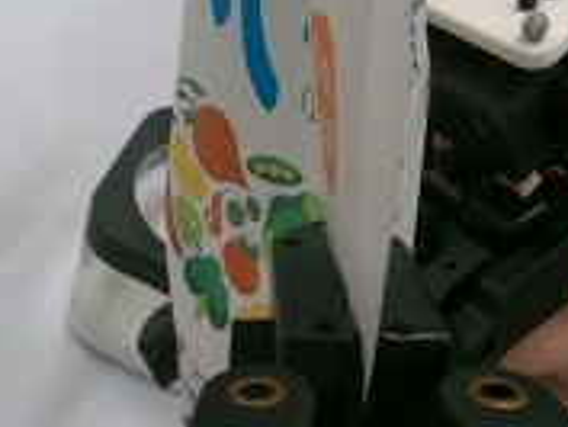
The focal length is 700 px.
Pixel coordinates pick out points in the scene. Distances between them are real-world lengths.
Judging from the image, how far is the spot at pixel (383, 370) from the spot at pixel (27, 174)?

283 mm.

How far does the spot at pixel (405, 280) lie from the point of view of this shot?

92 mm.

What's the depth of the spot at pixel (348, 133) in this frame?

87 mm.

